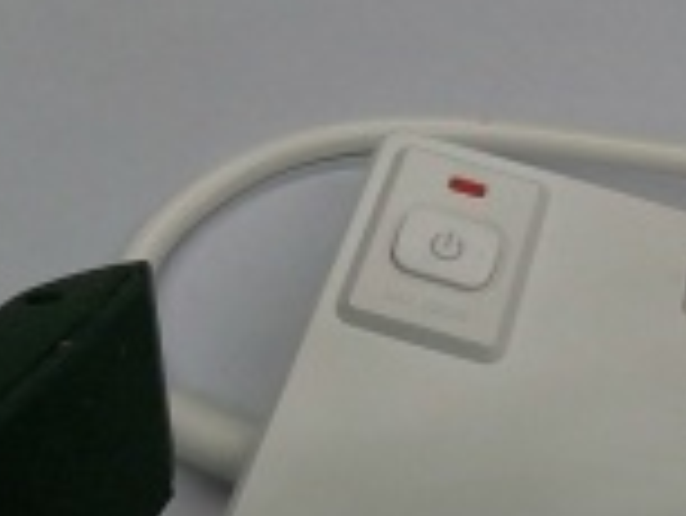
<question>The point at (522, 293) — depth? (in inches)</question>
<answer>6.6 in</answer>
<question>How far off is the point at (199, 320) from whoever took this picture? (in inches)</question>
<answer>7.7 in</answer>
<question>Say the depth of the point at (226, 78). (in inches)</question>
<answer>8.9 in</answer>
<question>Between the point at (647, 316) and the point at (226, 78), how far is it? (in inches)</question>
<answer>4.4 in</answer>
